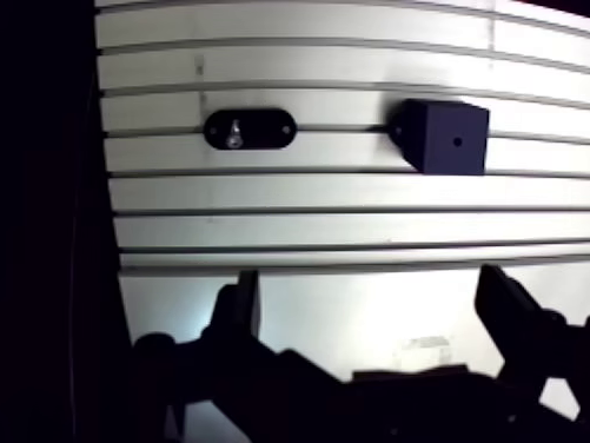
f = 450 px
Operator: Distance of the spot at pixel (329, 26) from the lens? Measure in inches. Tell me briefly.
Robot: 18.6 in, roughly.
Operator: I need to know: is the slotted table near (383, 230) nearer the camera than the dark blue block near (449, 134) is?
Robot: no
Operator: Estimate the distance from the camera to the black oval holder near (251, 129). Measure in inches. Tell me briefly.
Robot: Around 19.4 in.
